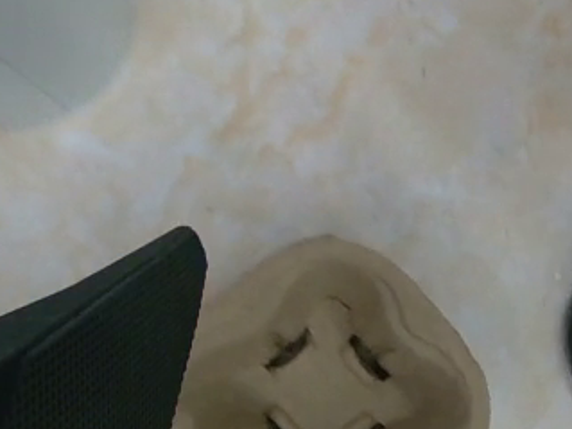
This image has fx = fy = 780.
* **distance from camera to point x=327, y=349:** 321 mm
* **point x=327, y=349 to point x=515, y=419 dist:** 99 mm
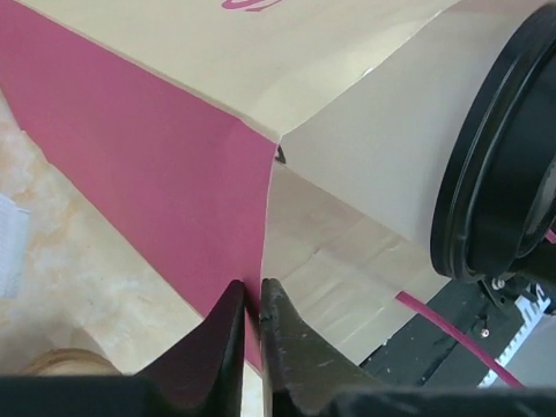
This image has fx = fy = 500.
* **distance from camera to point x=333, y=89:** 105 mm
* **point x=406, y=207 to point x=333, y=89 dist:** 65 mm
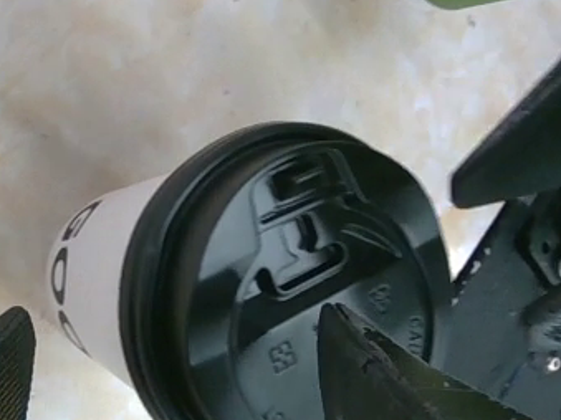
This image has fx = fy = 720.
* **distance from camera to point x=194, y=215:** 158 mm
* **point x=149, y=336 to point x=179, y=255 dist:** 19 mm
